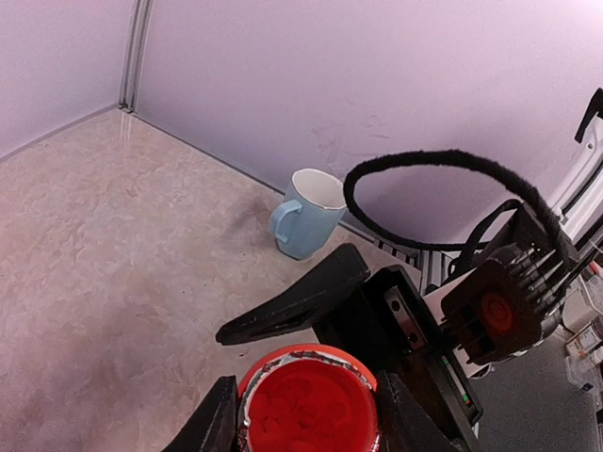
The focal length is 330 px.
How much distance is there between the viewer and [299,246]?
45.4cm

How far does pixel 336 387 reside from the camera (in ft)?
0.291

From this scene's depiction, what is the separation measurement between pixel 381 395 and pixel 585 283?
0.821 meters

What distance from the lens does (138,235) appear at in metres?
0.407

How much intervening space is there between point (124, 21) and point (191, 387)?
2.222ft

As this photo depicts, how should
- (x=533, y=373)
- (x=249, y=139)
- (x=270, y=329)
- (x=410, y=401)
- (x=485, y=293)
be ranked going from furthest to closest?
1. (x=249, y=139)
2. (x=533, y=373)
3. (x=270, y=329)
4. (x=485, y=293)
5. (x=410, y=401)

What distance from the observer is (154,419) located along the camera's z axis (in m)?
0.257

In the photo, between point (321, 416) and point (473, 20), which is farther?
point (473, 20)

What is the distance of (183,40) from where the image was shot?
571mm

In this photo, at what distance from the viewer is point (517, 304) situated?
0.304 ft

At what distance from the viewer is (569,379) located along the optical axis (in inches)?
18.40

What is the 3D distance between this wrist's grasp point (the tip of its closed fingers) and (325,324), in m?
0.081

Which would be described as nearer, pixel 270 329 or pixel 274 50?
pixel 270 329

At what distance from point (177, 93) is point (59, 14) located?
31.2cm

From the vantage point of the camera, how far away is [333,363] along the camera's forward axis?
0.292 feet

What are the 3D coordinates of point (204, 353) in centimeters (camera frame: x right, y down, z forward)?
(-10.5, 13.6, 32.9)

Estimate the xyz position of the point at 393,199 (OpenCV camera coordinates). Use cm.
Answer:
(17.0, -5.1, 60.8)

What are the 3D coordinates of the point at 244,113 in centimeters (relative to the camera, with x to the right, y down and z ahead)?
(-11.3, -22.1, 61.9)

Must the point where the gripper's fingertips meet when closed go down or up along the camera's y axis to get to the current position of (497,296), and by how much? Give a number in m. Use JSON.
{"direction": "up", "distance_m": 0.027}

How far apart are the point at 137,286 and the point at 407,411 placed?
36.2 centimetres

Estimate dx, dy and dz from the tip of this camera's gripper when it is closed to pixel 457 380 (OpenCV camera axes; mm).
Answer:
(77, 27, 49)

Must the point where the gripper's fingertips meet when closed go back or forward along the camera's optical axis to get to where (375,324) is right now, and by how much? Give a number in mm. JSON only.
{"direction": "forward", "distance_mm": 62}

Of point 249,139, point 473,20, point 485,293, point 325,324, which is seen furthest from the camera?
point 249,139

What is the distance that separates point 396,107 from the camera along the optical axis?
20.41 inches

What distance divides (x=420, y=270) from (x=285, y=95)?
0.402 metres

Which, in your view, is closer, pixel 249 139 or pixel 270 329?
pixel 270 329

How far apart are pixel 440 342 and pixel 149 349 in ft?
0.946
